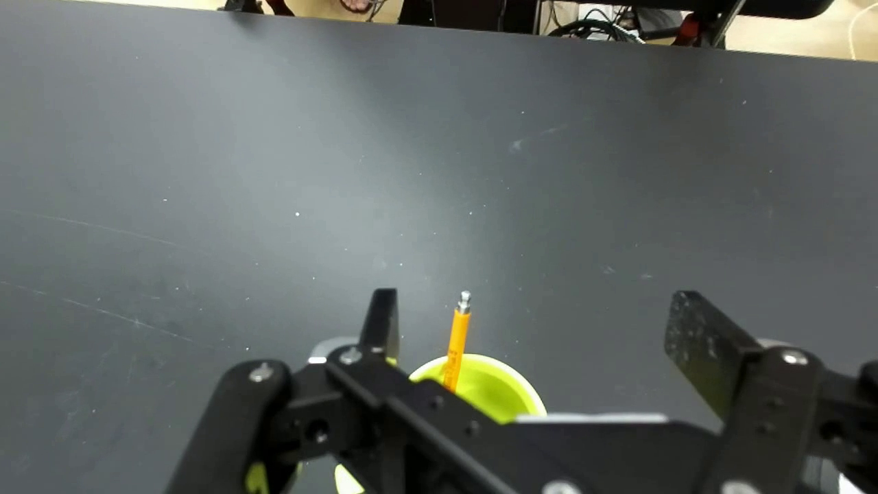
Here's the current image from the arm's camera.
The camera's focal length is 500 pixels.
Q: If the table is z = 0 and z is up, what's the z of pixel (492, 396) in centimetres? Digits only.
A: 7.4
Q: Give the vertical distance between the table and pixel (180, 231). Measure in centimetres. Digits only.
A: 0.0
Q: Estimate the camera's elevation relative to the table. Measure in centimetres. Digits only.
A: 36.9
